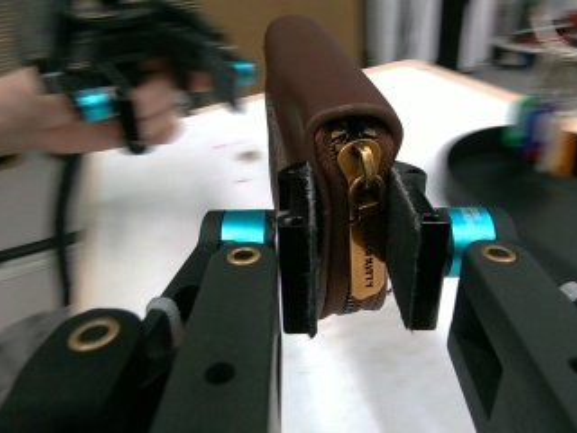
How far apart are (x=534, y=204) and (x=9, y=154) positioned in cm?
44.2

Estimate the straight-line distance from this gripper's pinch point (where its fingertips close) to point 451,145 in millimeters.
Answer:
285

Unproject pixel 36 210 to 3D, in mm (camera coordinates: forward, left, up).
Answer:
(1796, 1100, 28)

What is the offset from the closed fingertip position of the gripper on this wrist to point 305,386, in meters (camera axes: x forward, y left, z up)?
(0.104, 0.007, -0.088)

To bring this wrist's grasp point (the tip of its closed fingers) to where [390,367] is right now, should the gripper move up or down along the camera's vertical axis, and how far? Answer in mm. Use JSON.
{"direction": "down", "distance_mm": 79}

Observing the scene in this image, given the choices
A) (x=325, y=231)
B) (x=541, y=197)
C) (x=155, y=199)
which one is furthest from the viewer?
(x=155, y=199)

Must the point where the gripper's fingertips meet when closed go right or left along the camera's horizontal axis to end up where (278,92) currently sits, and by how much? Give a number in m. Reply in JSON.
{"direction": "left", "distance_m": 0.021}

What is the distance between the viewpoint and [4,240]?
1.617 m

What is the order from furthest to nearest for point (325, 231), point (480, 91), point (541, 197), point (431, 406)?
point (480, 91)
point (541, 197)
point (431, 406)
point (325, 231)

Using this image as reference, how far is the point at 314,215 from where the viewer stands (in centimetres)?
9.4

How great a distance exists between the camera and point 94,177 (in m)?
0.463

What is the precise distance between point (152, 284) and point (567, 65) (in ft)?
1.167

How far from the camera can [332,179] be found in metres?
0.102

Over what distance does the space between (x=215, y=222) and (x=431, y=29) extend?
1.464 m

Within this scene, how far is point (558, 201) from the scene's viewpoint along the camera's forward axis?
12.29 inches

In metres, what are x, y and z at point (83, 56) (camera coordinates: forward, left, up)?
(0.218, 0.110, 0.086)

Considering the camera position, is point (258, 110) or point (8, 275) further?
point (8, 275)

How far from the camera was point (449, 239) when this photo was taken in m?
0.082

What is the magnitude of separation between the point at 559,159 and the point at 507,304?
1.029ft

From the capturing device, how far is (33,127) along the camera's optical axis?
312 millimetres

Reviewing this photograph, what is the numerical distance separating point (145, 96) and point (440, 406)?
267 millimetres

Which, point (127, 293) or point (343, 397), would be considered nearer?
point (343, 397)

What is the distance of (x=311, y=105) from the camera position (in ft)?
0.346

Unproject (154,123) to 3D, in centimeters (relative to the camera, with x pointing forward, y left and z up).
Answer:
(29.8, 9.9, 6.9)

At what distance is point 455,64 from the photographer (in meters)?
1.320

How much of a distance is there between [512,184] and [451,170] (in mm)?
56

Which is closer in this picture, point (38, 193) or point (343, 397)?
point (343, 397)
